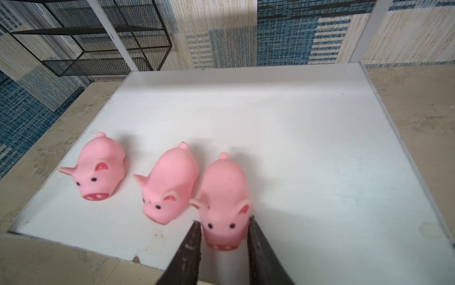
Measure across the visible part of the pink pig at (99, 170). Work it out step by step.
Real size ≈ 3.7 cm
Opposite edges: (81, 150), (116, 187)
Apparent size = √((116 - 81)² + (187 - 150)²) = 51 px
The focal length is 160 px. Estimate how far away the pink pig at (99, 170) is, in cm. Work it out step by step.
Distance = focal length × real size / apparent size = 160 × 3.7 / 51 = 11.6 cm
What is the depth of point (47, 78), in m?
0.514
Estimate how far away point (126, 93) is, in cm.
20.5
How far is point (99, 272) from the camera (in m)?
0.244
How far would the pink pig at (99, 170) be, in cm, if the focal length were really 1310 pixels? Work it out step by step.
Distance = focal length × real size / apparent size = 1310 × 3.7 / 51 = 95.0 cm
